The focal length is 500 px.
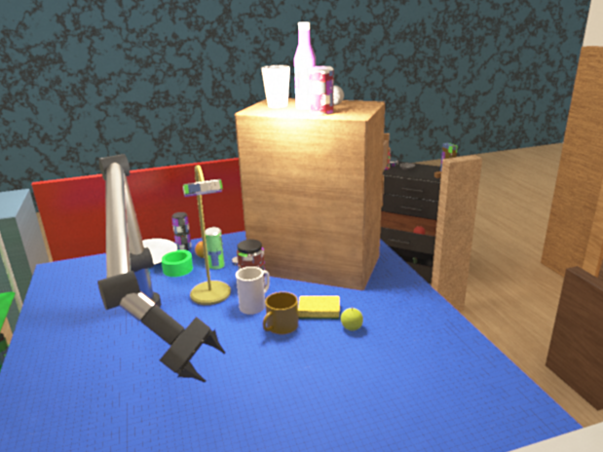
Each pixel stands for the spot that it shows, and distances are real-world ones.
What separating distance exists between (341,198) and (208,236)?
0.468 meters

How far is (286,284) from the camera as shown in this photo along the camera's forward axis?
61.58 inches

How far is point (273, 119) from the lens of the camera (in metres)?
1.388

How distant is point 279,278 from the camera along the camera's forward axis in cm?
160.3

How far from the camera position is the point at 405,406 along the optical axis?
3.564 ft

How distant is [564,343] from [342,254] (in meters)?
1.536

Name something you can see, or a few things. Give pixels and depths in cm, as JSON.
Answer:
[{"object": "cup", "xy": [276, 85], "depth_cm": 146.0}, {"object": "can", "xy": [320, 91], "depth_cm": 134.0}, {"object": "mug", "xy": [251, 289], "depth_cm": 139.2}]

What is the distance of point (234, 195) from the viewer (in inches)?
85.72

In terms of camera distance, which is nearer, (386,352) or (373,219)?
(386,352)

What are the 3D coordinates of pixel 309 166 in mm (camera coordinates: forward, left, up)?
(1409, -22, 168)

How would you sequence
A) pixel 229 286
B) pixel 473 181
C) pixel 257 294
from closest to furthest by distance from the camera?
pixel 257 294
pixel 229 286
pixel 473 181

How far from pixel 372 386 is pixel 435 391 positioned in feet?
0.464

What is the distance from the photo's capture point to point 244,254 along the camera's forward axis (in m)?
1.466

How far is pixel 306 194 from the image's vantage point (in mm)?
1448

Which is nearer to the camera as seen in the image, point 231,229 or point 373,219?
point 373,219

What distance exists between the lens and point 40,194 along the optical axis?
6.343 ft

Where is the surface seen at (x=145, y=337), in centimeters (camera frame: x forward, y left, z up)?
(134.3, 41.7, -29.8)

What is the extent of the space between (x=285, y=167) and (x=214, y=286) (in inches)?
16.88
